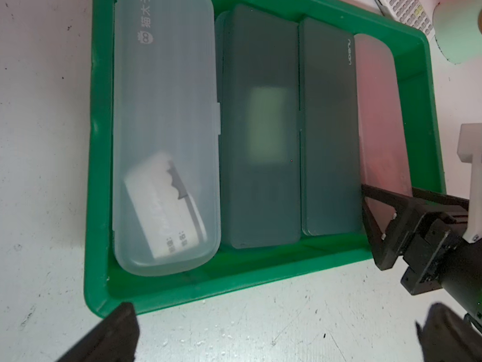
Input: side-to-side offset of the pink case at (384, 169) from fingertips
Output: 12.1 cm to the right.
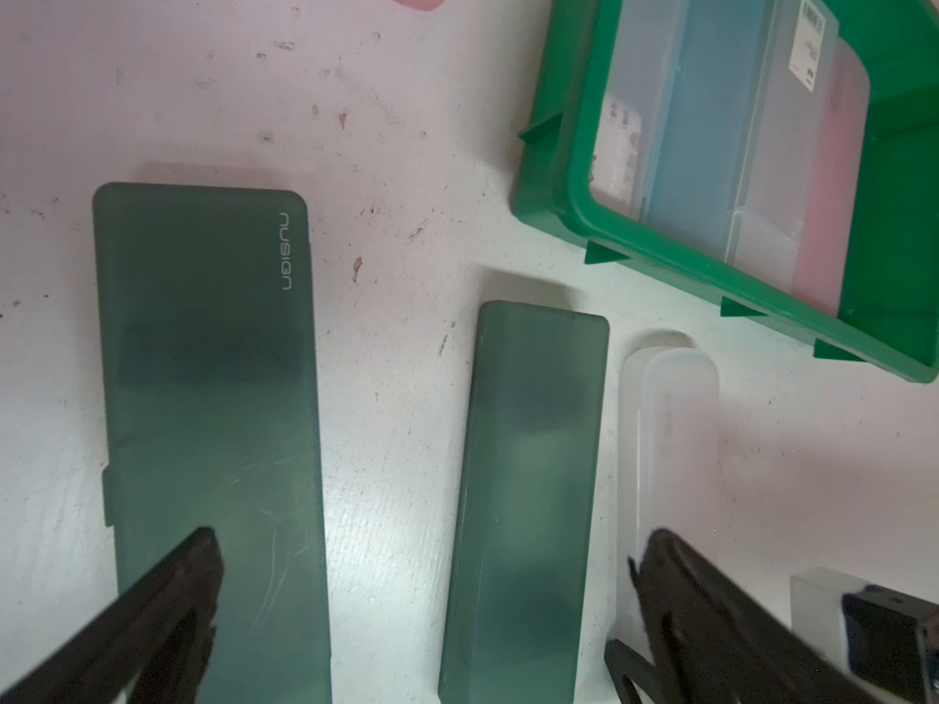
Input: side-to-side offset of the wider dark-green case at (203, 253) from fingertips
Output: 7.8 cm to the left.
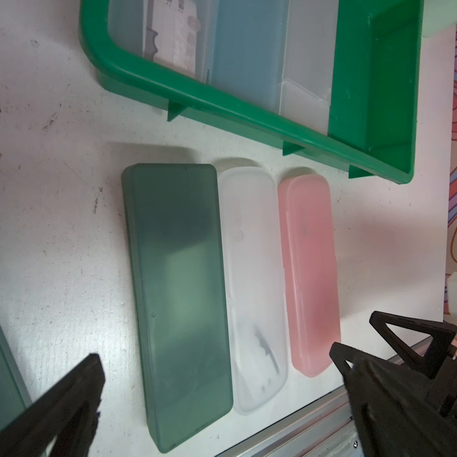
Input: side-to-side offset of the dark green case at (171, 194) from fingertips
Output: 3.8 cm to the left.
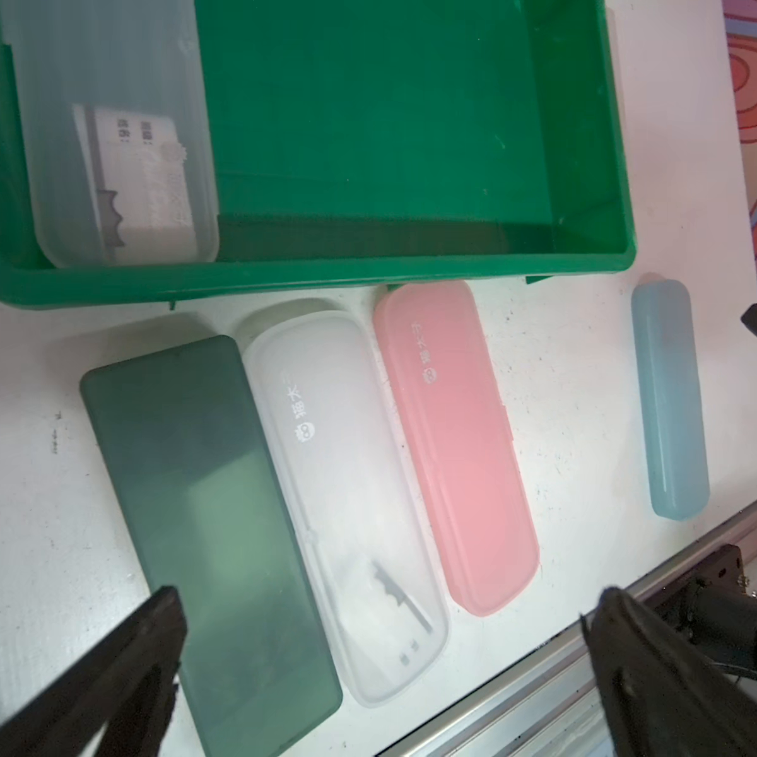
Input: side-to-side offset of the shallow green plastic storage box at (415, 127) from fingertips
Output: 2.1 cm to the right.
